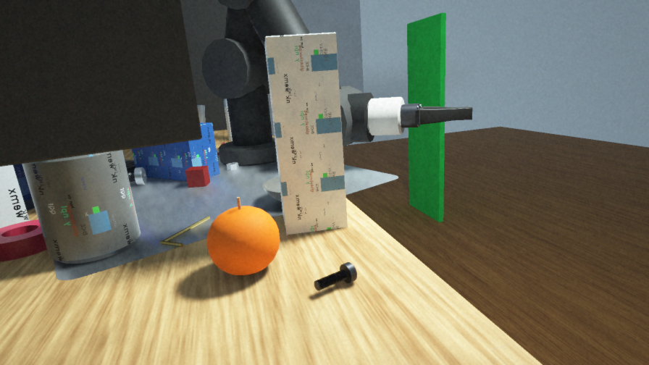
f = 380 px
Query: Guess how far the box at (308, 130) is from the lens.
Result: 366mm
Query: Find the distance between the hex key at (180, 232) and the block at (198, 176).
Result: 204mm
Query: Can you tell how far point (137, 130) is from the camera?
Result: 186mm
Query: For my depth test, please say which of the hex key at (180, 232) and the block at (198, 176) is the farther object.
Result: The block
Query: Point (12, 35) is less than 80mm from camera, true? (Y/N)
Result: N
